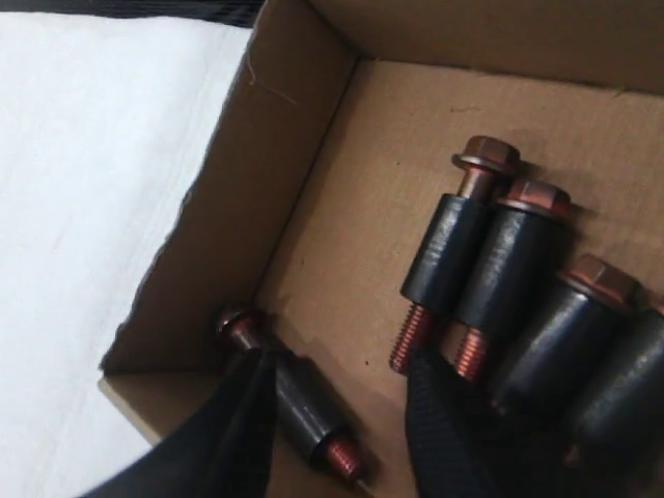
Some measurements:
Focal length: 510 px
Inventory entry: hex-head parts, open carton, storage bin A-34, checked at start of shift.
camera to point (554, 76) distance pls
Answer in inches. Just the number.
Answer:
6.0
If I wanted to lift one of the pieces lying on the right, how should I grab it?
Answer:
Grip it around its dark cylindrical middle
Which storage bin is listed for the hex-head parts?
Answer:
The hex-head parts are listed in storage bin A-34.
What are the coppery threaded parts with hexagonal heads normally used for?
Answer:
Fastening parts together
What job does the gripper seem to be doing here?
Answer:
It seems to be picking up or placing parts in a cardboard box.
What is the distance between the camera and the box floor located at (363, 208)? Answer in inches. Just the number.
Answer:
7.2
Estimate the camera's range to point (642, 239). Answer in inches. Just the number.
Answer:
5.3
